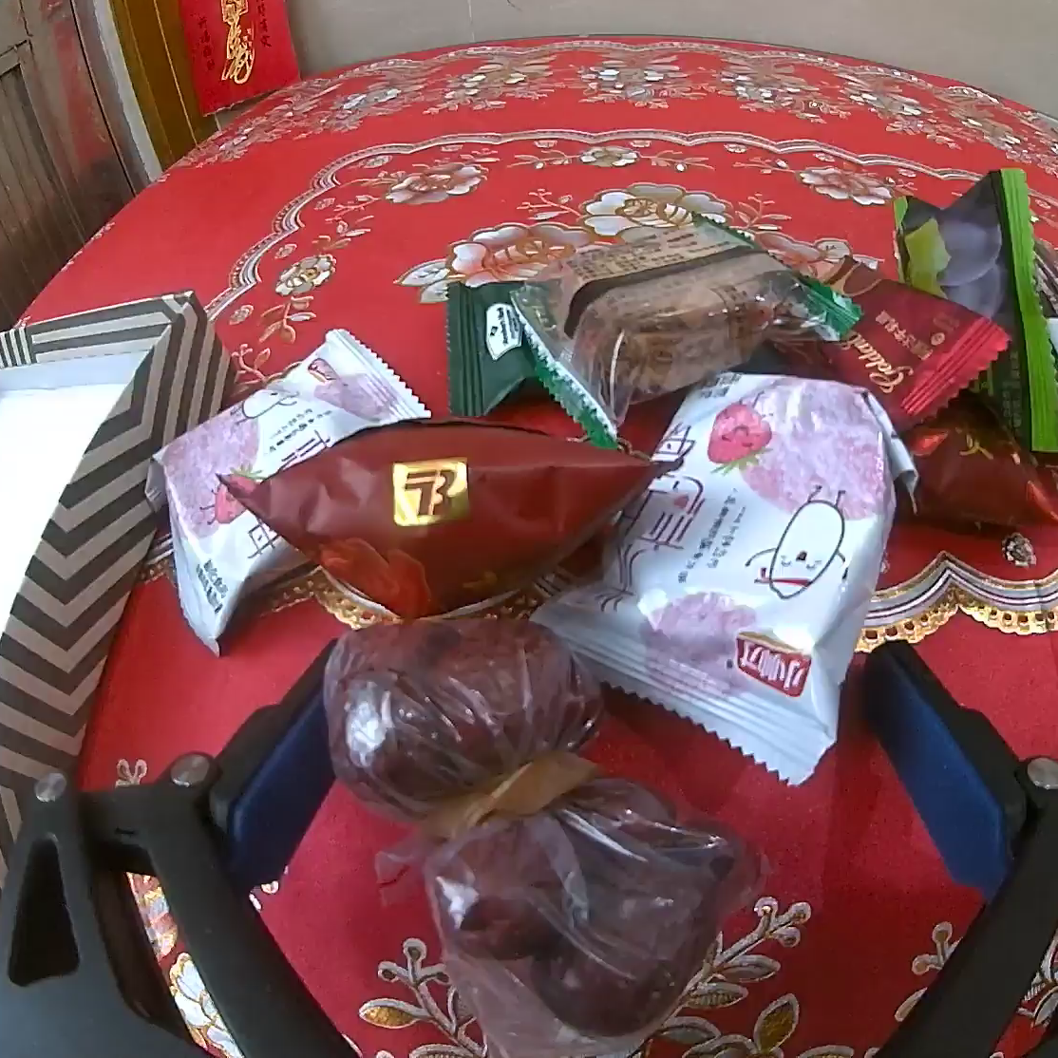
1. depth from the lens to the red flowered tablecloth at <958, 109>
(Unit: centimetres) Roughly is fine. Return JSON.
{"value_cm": 38}
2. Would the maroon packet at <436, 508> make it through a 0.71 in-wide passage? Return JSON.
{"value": false}
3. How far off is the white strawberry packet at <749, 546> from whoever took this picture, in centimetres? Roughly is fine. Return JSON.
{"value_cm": 9}
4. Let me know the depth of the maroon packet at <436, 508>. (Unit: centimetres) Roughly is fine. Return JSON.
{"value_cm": 8}
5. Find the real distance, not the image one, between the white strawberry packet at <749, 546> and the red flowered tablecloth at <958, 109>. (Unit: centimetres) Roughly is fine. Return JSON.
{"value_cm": 52}
